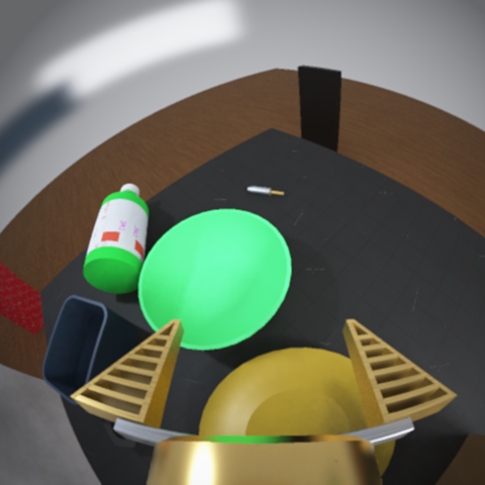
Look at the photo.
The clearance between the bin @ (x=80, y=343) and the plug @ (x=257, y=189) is 22 cm.
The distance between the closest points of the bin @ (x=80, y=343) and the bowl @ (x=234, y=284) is 3 cm.
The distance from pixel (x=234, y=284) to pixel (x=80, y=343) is 20 cm.
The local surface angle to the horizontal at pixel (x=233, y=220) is 69 deg.
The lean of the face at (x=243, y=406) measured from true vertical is 61 deg.
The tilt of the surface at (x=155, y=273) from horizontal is 66 deg.
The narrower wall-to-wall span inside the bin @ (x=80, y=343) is 7 cm.
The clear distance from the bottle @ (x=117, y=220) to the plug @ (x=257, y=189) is 14 cm.
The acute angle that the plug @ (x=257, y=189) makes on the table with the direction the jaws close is 19 deg.
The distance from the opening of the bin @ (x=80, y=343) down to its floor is 5 cm.
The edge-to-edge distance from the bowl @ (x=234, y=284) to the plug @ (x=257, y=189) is 8 cm.
